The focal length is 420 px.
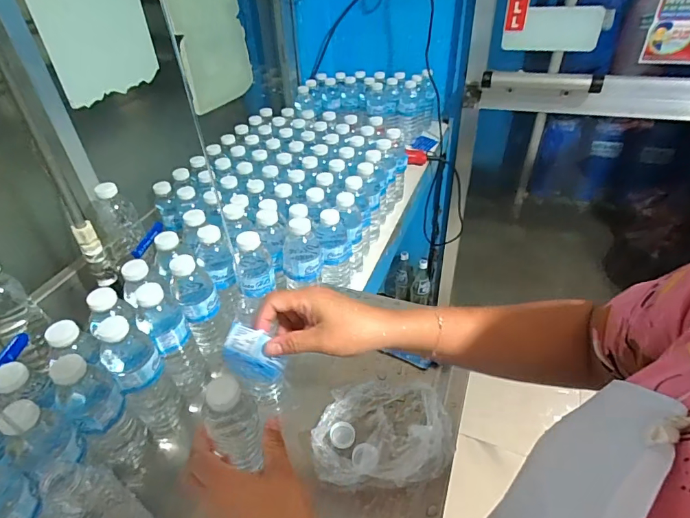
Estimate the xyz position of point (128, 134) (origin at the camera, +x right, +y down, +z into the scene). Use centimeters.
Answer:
(-48.1, -27.5, 91.3)

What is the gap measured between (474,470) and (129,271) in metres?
1.272

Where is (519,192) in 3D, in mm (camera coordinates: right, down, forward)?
(957, -361, 2345)

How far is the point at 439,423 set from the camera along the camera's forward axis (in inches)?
20.32

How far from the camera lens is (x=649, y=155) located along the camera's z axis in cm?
203.9

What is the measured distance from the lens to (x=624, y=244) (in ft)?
6.622

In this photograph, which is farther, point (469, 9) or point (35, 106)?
point (469, 9)

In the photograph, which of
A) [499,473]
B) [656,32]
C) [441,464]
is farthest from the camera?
[499,473]

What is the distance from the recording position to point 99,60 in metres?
0.670

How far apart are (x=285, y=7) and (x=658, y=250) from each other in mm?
1916

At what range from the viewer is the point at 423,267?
1703mm

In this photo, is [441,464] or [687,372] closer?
[687,372]

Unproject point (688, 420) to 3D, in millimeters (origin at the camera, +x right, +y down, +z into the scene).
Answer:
(170, 80, 212)

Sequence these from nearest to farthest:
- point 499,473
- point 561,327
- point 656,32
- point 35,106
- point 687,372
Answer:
point 687,372
point 561,327
point 35,106
point 656,32
point 499,473

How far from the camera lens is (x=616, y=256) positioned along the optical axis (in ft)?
6.702

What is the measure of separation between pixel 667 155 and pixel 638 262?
0.513 m

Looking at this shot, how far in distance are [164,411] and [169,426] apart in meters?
0.024

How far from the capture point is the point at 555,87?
1.137 metres

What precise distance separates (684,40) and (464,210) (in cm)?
137.6

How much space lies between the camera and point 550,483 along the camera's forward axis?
266 millimetres

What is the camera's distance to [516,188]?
92.00 inches

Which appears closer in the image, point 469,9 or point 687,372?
point 687,372

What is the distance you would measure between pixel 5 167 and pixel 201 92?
0.421 m
